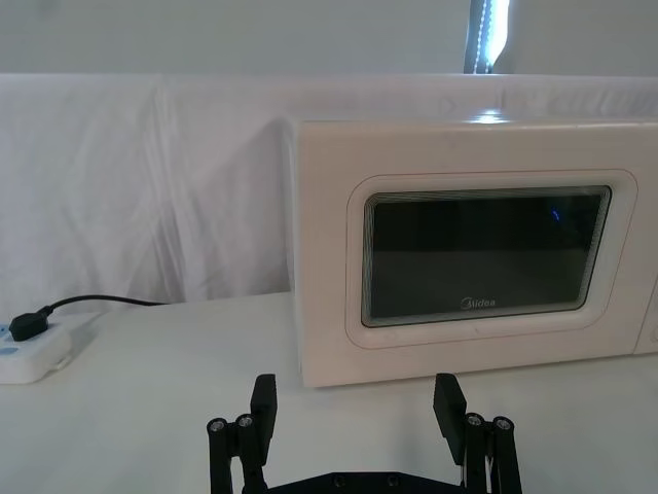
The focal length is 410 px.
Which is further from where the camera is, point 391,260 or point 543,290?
point 543,290

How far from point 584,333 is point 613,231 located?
0.11 meters

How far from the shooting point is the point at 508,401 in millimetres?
379

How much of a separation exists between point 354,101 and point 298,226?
343 mm

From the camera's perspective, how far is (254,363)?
1.444 feet

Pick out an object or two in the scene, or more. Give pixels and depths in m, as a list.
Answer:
- cream-white microwave (463,248): 0.362 m
- white power strip (31,351): 0.410 m

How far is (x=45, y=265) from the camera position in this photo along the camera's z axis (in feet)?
1.86

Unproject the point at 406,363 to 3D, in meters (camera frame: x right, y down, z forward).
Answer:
(0.071, 0.113, 0.394)

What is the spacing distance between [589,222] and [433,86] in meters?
0.35

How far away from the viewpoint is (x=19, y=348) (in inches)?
16.33

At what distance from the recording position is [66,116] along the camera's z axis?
0.52 m

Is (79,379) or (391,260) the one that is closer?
(391,260)

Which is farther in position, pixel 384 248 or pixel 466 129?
pixel 384 248

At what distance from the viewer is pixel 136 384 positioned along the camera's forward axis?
409 millimetres

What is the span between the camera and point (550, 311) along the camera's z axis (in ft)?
1.33

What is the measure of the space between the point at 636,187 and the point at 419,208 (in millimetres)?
200

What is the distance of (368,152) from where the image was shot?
0.31 metres

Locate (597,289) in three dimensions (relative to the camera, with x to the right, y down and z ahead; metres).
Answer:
(0.263, 0.043, 0.402)
